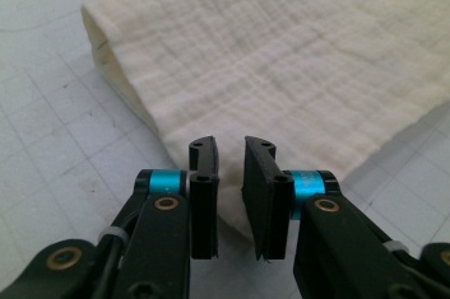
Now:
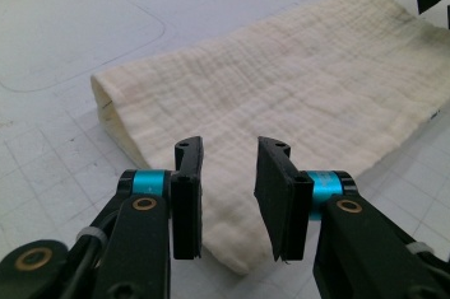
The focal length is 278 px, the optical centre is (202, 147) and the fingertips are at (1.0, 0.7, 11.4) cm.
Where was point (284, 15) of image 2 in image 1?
out of view
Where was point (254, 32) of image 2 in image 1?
out of view
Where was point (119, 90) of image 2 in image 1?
[114, 25]
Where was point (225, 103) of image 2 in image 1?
[241, 45]
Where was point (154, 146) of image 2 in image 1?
[157, 93]
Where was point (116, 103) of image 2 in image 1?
[111, 40]
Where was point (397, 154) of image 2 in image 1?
[444, 108]
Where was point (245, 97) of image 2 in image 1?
[265, 38]
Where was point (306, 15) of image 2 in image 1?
out of view
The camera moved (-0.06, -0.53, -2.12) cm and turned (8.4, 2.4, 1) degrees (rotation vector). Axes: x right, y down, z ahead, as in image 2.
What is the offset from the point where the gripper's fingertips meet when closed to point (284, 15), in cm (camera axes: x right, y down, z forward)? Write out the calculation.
In image 1: out of view, so can't triangulate
Estimated depth ≈ 24.7 cm
Right of the camera = (x − centre x) × depth ÷ focal length = (284 − 202) × 24.7 ÷ 278 = 7.3 cm
Down from the camera = (y − centre y) × depth ÷ focal length = (15 − 147) × 24.7 ÷ 278 = -11.7 cm
Offset = (right, down, depth) − fingertips = (7.3, -11.7, 24.7) − (1.0, 0.7, 11.4) = (6.3, -12.4, 13.3) cm
Would the fingertips close on that exact spot? no
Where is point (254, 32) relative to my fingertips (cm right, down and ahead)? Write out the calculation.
In image 1: out of view, so can't triangulate
Estimated depth ≈ 23.0 cm
Right of the camera = (x − centre x) × depth ÷ focal length = (254 − 202) × 23.0 ÷ 278 = 4.3 cm
Down from the camera = (y − centre y) × depth ÷ focal length = (32 − 147) × 23.0 ÷ 278 = -9.5 cm
Offset = (right, down, depth) − fingertips = (4.3, -9.5, 23.0) − (1.0, 0.7, 11.4) = (3.3, -10.2, 11.6) cm
Would the fingertips close on that exact spot? no
